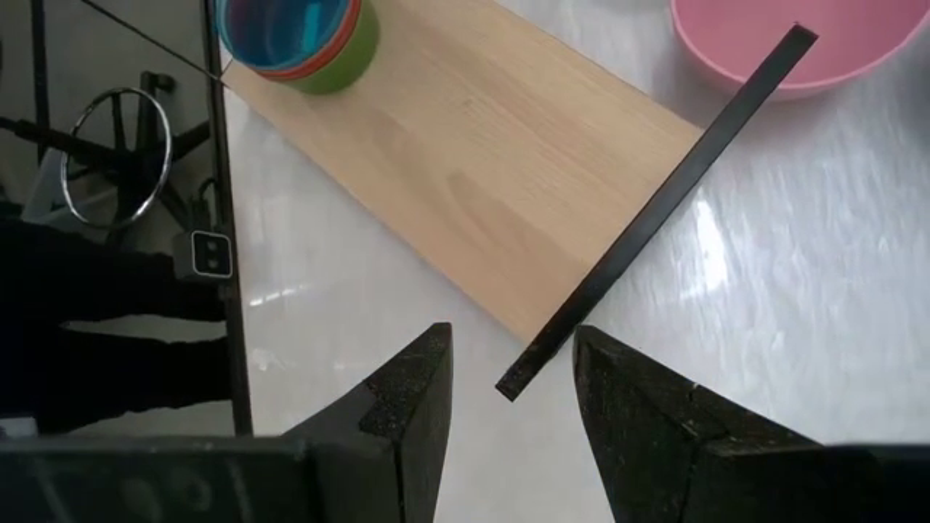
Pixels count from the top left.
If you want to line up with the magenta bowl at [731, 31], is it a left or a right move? Easy: right.
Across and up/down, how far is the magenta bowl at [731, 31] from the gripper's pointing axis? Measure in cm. Move 19.1 cm right and 9.8 cm up.
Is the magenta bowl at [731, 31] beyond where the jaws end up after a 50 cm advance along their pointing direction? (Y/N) N
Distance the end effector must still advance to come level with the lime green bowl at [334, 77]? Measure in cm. That'd be 32.3 cm.
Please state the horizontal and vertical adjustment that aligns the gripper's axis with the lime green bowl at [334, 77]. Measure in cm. It's 12.3 cm left and 6.4 cm up.
